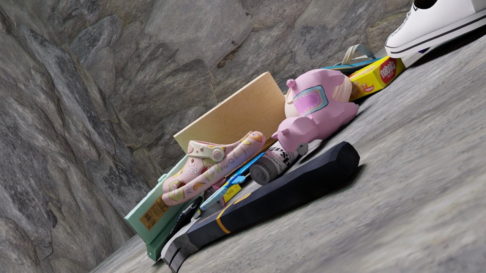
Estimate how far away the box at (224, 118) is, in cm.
80.4
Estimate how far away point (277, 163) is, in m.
0.56
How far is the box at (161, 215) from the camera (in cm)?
63.7
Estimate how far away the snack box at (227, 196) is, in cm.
77.0
